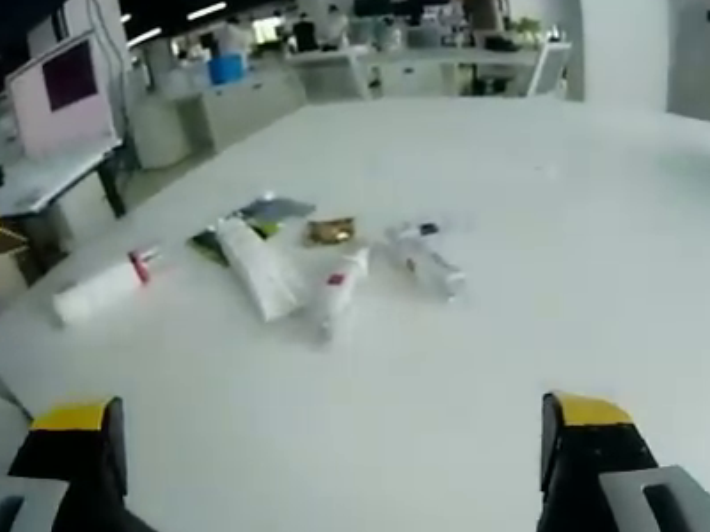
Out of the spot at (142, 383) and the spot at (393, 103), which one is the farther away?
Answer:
The spot at (393, 103).
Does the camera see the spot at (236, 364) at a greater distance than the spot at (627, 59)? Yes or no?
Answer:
No.
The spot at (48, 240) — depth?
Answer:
~1.46 m.
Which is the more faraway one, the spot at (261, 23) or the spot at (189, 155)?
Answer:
The spot at (261, 23).
